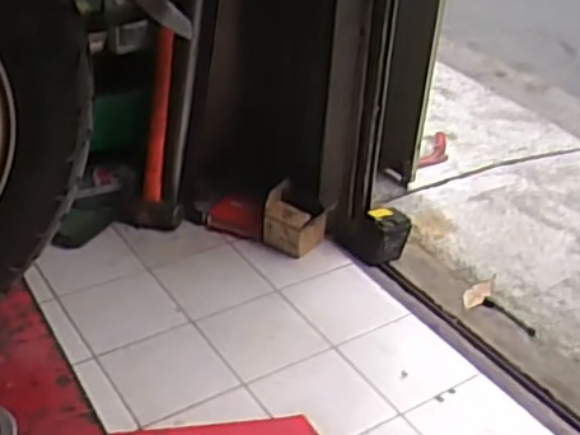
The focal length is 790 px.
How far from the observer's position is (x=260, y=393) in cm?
145.0

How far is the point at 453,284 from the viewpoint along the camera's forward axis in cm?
188.4

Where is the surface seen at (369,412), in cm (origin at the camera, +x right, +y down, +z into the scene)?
(14.3, 35.2, 142.3)

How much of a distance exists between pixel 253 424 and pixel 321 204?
26.53 inches

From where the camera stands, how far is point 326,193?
1.845 meters

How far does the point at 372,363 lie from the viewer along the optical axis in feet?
5.034

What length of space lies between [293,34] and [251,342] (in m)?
0.668

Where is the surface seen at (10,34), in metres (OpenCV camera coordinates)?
(-0.205, -0.134, 0.581)

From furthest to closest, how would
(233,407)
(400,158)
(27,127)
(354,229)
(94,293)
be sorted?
(400,158) → (354,229) → (94,293) → (233,407) → (27,127)

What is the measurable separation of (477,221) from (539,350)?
528mm

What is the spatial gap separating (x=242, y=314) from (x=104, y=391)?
0.327m

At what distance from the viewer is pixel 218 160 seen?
76.27 inches

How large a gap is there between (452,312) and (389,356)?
0.313 meters

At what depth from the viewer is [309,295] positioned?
1.711 meters

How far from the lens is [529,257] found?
2.055 meters

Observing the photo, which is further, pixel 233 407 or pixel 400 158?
pixel 400 158

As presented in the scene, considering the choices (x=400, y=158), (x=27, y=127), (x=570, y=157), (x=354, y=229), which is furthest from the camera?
(x=570, y=157)

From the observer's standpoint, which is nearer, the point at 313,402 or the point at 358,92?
the point at 313,402

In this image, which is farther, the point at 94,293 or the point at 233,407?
the point at 94,293

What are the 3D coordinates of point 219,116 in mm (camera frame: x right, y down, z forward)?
(-170, -244, 1907)

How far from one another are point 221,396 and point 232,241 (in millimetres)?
503

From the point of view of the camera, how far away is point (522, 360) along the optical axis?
1637mm

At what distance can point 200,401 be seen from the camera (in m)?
1.428
